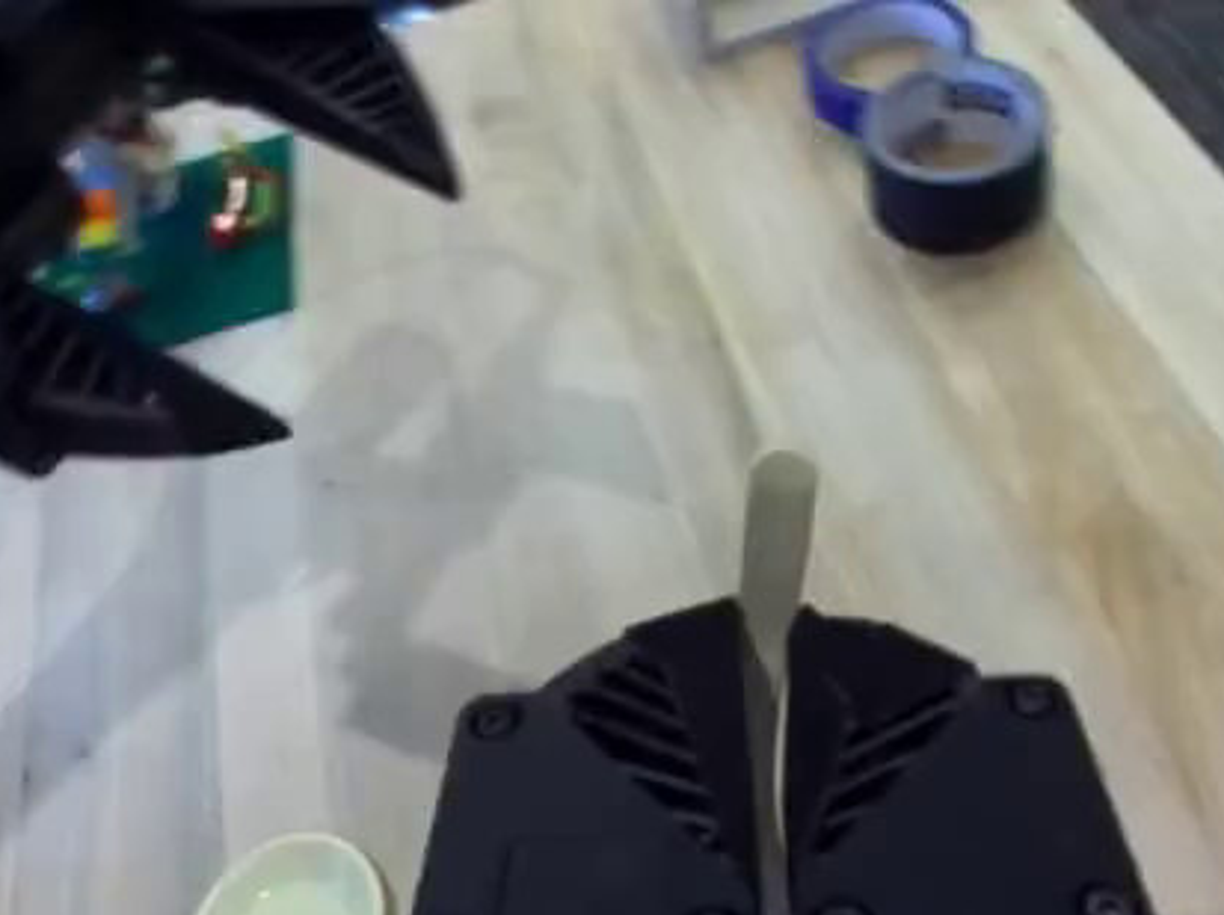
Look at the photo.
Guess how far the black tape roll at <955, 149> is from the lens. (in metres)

approximately 0.590 m

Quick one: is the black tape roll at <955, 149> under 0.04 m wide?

no

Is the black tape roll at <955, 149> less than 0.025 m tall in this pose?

no

